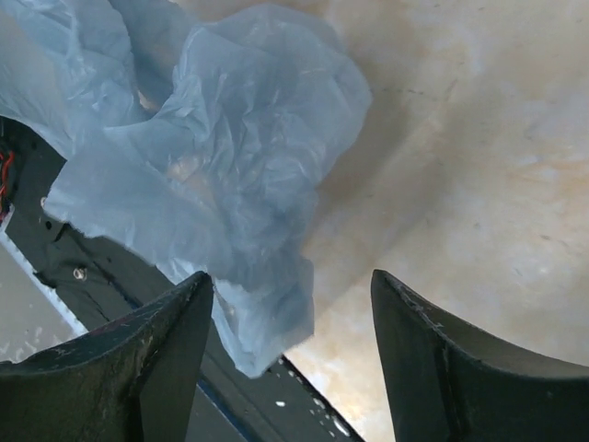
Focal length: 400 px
How far into the scene is the bag at x=214, y=175, counting from the camera (cm)?
Answer:
15.2 cm
Camera-to-point at x=271, y=119 range (cm)?
Answer:
15.3 cm
Work out whether the point at x=49, y=148 or the point at x=216, y=133 is the more distant one.
Answer:
the point at x=49, y=148
How big is the depth gap between the point at x=432, y=191 and the point at x=95, y=117 (cm)?
Answer:
4.0 cm
